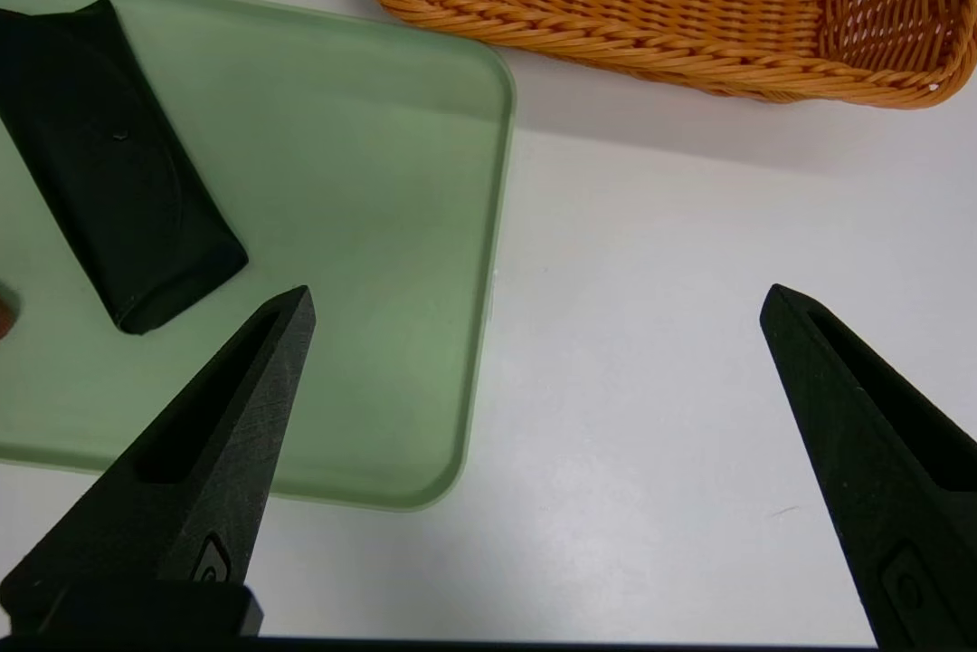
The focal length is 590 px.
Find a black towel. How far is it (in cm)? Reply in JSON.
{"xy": [101, 172], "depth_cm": 29.5}
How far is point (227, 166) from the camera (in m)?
0.34
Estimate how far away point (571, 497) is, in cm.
34.6
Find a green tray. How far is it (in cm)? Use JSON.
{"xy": [354, 273], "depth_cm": 33.9}
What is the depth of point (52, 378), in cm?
32.4
